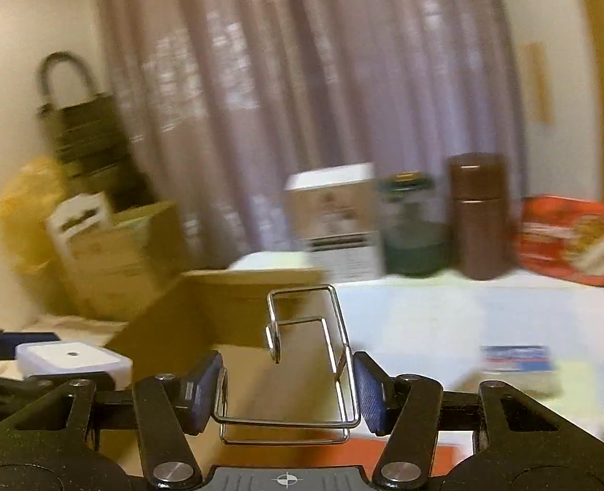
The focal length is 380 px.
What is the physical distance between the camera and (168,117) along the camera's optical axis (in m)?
1.76

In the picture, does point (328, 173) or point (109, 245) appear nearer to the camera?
point (328, 173)

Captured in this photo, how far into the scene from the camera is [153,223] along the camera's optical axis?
1.23 m

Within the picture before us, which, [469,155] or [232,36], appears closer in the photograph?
[469,155]

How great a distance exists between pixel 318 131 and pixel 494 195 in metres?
1.03

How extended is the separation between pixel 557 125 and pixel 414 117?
26.22 inches

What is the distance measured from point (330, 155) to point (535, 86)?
0.86 meters

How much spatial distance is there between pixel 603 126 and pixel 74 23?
232.8cm

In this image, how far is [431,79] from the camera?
4.227ft

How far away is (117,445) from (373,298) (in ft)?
1.44

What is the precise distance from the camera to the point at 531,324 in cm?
46.3

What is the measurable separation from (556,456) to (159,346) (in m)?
0.49

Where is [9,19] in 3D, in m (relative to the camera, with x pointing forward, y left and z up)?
(1.246, 1.403, 1.136)

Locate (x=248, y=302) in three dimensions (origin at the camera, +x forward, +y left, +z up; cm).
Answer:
(52.1, 7.2, -7.8)

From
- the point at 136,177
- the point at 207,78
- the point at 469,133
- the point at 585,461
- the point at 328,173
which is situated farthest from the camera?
the point at 136,177

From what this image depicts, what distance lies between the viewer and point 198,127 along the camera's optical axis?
172.4cm

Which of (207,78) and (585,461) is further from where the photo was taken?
(207,78)

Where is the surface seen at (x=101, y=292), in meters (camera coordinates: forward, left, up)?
(1.310, 0.746, -0.171)

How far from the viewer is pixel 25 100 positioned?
1412 millimetres

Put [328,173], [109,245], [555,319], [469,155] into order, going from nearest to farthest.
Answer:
[555,319]
[469,155]
[328,173]
[109,245]

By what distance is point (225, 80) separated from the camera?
1587 mm

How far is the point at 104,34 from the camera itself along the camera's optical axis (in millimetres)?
1694

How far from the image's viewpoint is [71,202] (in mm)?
1407
